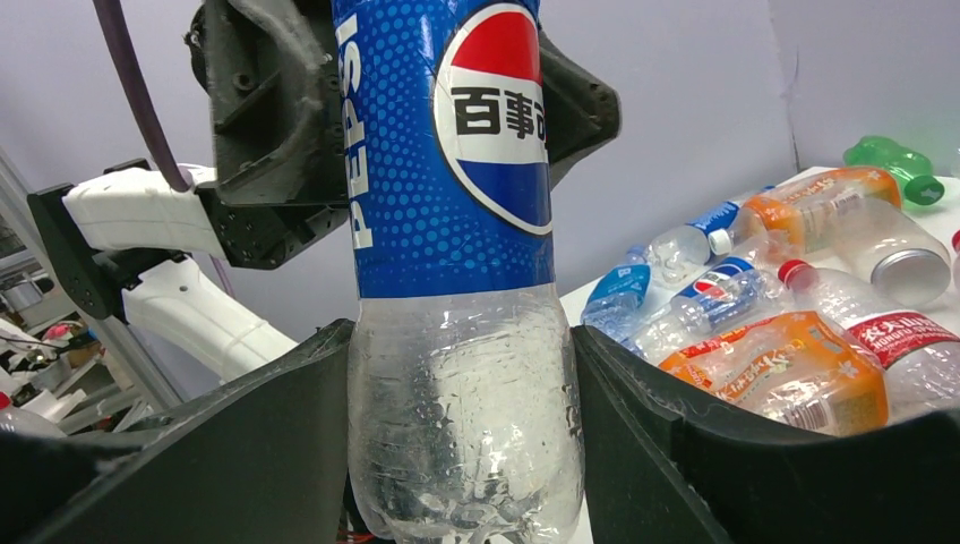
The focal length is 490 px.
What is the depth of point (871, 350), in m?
0.352
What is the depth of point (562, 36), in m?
0.684
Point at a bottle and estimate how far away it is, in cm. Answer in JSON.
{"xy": [464, 450], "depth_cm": 10.2}
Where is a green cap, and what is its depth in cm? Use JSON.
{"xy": [925, 189], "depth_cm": 55.3}
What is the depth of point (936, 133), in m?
0.607
